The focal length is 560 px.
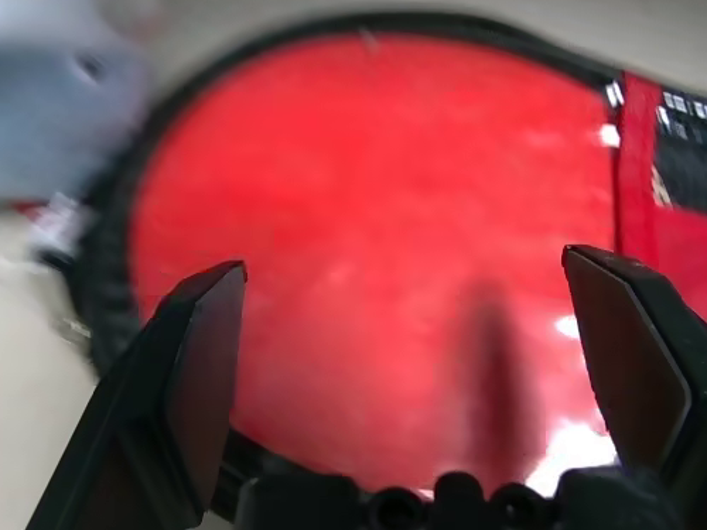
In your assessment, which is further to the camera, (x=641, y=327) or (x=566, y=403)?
(x=566, y=403)

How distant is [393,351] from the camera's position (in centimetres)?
14.7

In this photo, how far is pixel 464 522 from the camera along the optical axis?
0.06 metres

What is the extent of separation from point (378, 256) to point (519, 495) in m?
0.10

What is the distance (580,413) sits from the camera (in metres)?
0.14

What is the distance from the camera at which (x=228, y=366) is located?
110 mm

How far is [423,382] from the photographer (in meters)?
0.14

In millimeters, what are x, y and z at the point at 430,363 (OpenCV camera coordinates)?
(20, 26, 146)

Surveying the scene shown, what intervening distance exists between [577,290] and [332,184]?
7.9cm

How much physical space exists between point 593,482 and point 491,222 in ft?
0.36

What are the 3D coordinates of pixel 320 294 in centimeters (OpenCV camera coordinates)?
(-0.9, 0.8, 15.3)

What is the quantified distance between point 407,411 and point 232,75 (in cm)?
12.1

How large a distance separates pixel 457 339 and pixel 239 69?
113 millimetres

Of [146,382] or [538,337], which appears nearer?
[146,382]

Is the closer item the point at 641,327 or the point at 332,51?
the point at 641,327

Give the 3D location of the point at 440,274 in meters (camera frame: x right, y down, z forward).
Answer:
(0.024, 0.003, 0.157)

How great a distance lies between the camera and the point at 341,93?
18.1 cm

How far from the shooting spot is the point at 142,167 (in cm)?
16.9

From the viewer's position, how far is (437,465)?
134 millimetres

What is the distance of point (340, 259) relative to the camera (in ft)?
0.52

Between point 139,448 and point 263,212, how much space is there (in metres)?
0.10
